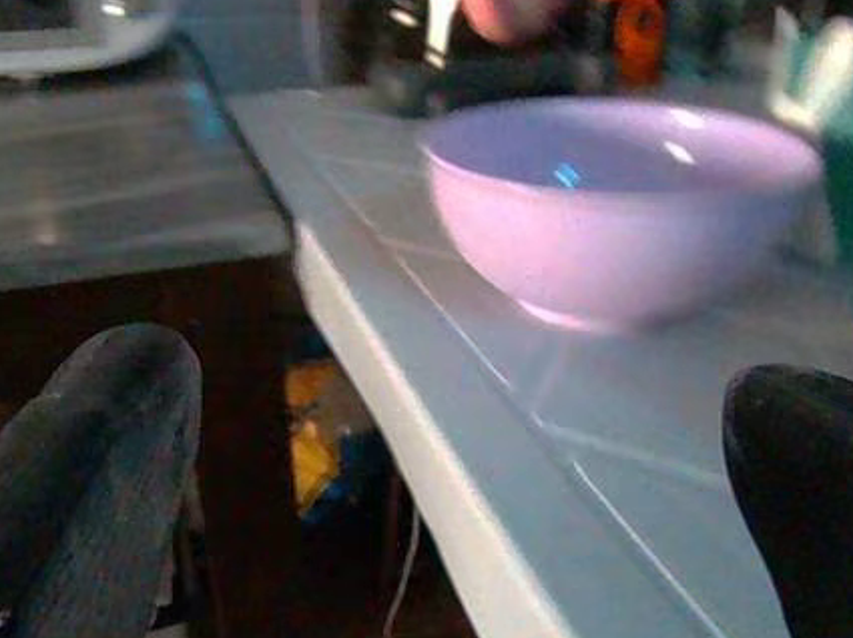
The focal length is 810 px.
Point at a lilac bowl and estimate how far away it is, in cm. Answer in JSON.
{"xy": [613, 215], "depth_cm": 25.2}
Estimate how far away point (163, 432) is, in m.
0.087
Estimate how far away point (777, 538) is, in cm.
8.8
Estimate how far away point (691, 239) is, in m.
0.256
